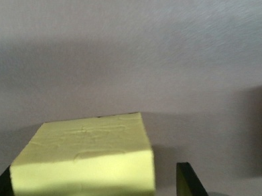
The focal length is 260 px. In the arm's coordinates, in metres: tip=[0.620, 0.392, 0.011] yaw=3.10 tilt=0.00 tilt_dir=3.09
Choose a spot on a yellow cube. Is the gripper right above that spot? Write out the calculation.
Yellow cube: pixel (86, 175)
Going straight down, the gripper lands at: (101, 166)
Offset right in the picture ≈ -0.004 m
Offset up in the picture ≈ 0.021 m, after correcting for the viewing angle (in raw pixels, the point is below the landing spot)
Picture right, in the arm's axes = (cos(yaw), sin(yaw)) = (cos(3.10), sin(3.10)) = (-0.999, 0.042)
Picture up, in the arm's axes = (-sin(yaw), cos(yaw)) = (-0.042, -0.999)
Move = offset right × picture right + offset up × picture up = -0.004 × (-0.999, 0.042) + 0.021 × (-0.042, -0.999) = (0.003, -0.021) m
Target = tip + move = (0.620, 0.392) + (0.003, -0.021) = (0.623, 0.371) m
Length of the move = √(0.003² + (-0.021)²) = 0.021 m
Lined up (within 0.02 m)? 0.021 ≥ 0.02, so no
